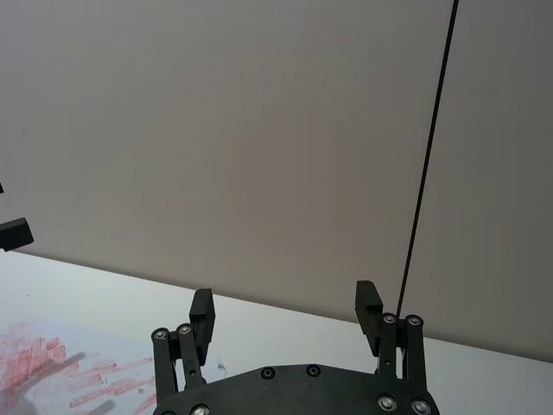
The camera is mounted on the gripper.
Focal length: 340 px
Please identify which of the point at (227, 181) and the point at (155, 282) is nearest the camera.
=> In this photo, of the point at (227, 181) and the point at (155, 282), the one closer to the camera is the point at (227, 181).
Let me know the depth of the point at (314, 322).
=> The point at (314, 322) is at a depth of 45.0 cm.
At what distance from the camera does the point at (523, 296) appear?
=> The camera is separated from the point at (523, 296) by 37.3 cm.
I'd like to know the distance between the point at (227, 181) and the point at (314, 322).
=> The real-world distance between the point at (227, 181) and the point at (314, 322) is approximately 21.9 cm.
In terms of depth, which comes first from the camera: the point at (380, 240) or the point at (222, 399)?
=> Between the point at (380, 240) and the point at (222, 399), the one that comes first in depth is the point at (222, 399).
distance camera the point at (53, 16)
=> In camera coordinates, the point at (53, 16) has a depth of 41.1 cm.
